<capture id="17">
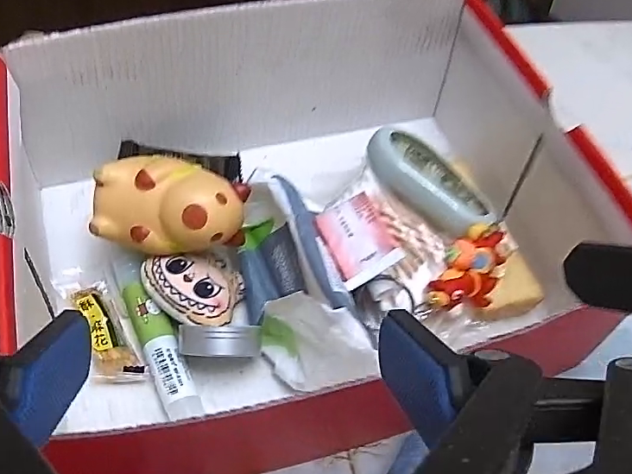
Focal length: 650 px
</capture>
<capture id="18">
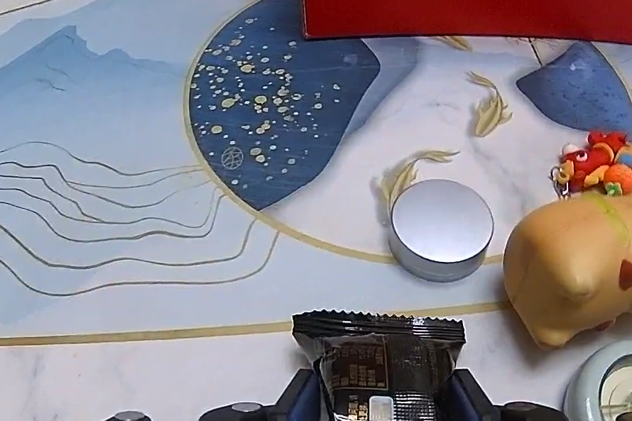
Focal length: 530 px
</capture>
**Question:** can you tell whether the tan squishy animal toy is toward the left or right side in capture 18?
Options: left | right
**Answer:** right

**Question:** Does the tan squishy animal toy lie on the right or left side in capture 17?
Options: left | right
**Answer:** left

